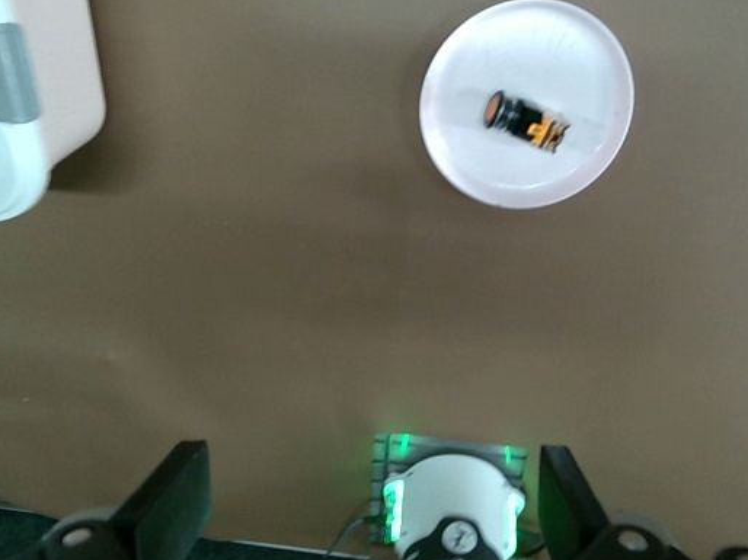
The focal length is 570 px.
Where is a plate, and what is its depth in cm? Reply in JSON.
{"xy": [537, 48], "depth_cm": 48.6}
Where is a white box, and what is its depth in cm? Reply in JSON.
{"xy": [26, 105], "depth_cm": 38.9}
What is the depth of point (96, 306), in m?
0.66
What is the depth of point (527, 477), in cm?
74.1
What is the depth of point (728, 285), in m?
0.58
